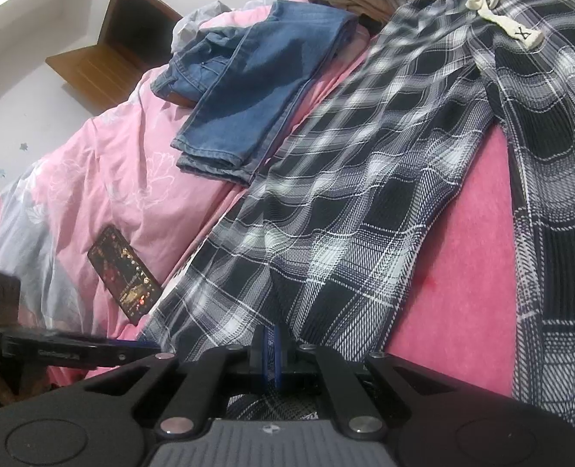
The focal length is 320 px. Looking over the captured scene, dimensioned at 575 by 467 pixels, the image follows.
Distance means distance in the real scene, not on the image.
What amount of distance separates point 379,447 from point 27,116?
2689mm

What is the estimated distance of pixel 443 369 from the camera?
0.252 ft

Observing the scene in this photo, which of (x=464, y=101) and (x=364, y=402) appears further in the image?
(x=464, y=101)

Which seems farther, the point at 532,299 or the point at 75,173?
the point at 75,173

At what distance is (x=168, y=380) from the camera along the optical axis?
0.076 metres

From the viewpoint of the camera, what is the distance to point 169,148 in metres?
0.480

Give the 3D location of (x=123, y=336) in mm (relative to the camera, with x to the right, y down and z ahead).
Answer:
(-242, 150, 410)

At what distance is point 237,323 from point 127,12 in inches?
109.05

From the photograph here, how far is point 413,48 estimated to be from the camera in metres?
0.293

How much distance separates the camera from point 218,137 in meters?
0.439

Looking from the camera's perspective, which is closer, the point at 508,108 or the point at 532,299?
the point at 532,299

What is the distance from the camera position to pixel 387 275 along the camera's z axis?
0.120 m

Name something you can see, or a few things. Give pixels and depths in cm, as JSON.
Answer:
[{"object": "pink floral quilt", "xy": [101, 166], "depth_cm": 50.1}, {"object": "lit phone", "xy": [123, 274], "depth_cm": 43.7}]

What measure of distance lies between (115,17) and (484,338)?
2.985m

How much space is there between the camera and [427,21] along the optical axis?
0.319 meters

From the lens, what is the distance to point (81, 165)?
0.507m

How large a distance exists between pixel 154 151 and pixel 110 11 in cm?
252.9

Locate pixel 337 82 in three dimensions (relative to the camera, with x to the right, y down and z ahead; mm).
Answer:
(81, -242, 467)
